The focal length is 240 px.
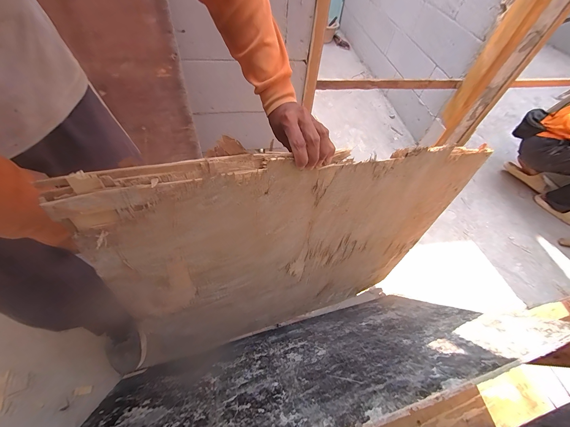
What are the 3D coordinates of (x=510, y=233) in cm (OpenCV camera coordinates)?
(115.8, 10.3, 125.6)

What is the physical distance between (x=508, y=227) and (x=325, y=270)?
1.202 m

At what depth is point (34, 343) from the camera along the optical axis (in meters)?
0.854

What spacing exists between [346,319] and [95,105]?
2.944ft

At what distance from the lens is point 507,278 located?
3.695 ft

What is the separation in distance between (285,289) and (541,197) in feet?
5.311

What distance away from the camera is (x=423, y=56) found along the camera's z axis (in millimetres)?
1538

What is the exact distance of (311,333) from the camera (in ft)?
2.533

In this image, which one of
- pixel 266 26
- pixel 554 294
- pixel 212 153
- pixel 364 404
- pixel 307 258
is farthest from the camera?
pixel 554 294

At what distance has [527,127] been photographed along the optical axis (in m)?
1.278

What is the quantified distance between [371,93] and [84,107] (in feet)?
6.530

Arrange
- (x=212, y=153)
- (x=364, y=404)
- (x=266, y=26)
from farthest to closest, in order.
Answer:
(x=364, y=404) > (x=266, y=26) > (x=212, y=153)

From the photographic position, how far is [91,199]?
0.984ft

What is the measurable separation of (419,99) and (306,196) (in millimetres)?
1563

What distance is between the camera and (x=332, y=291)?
0.858 meters

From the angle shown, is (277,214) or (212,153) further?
(277,214)

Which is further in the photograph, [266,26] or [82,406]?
[82,406]

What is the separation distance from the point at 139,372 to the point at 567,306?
153.3 cm

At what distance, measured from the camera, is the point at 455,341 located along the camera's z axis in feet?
1.835

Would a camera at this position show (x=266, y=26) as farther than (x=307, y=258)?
No

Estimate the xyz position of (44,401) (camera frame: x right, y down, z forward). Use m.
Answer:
(-0.753, 0.589, 0.768)

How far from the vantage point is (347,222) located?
22.50 inches

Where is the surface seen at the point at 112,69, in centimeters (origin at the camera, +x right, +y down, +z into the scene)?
(-49.2, -41.0, 69.7)
